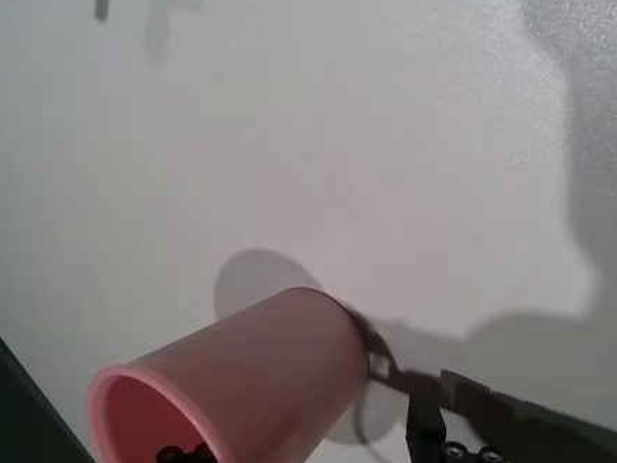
<question>Say whether pixel (x=285, y=236) sits closer to the lens than pixel (x=579, y=167) does.</question>
<answer>No.</answer>
<question>Farther one, pixel (x=271, y=398) or pixel (x=394, y=182)?</question>
<answer>Pixel (x=394, y=182).</answer>
<question>So how far away from us is pixel (x=578, y=243) in this picture? A rough figure will do.</question>
<answer>Around 15 centimetres.</answer>
<question>how far away is pixel (x=504, y=154) from the camera in this shot
A rough figure will do.</question>
<answer>Around 16 centimetres.</answer>
<question>Where along the depth axis is pixel (x=283, y=106), counting from the camera? A rough figure will do.</question>
<answer>Around 20 centimetres.</answer>
<question>Estimate the real-world distance between pixel (x=283, y=106) and pixel (x=578, y=243). A rough figure will do.</question>
<answer>Around 11 centimetres.</answer>
<question>Estimate, in the real 3D scene, the distance from pixel (x=579, y=167) to pixel (x=271, y=398). A rough figure will do.</question>
<answer>Around 10 centimetres.</answer>
<question>Can you measure pixel (x=394, y=182) to pixel (x=504, y=154)? A rough figure will do.</question>
<answer>Around 4 centimetres.</answer>
